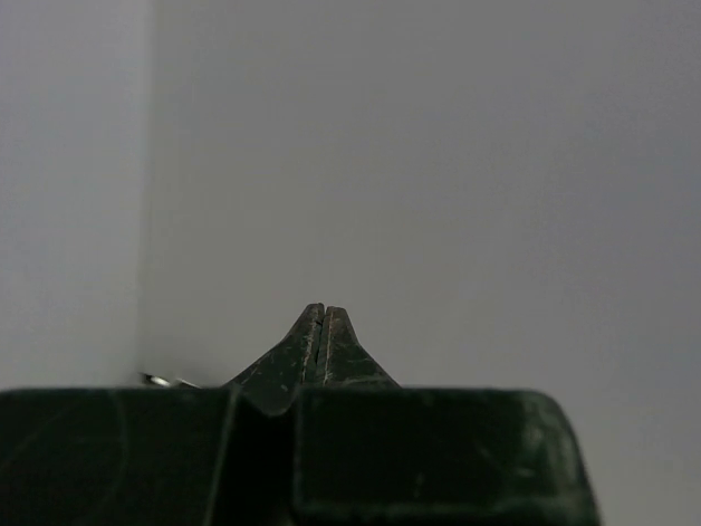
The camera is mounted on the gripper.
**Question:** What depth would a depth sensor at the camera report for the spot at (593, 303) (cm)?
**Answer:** 45.3cm.

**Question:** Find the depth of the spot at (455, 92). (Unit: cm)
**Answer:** 38.4cm.

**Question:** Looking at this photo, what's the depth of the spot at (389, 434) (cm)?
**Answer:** 3.2cm.

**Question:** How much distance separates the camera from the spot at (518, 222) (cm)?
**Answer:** 42.9cm.

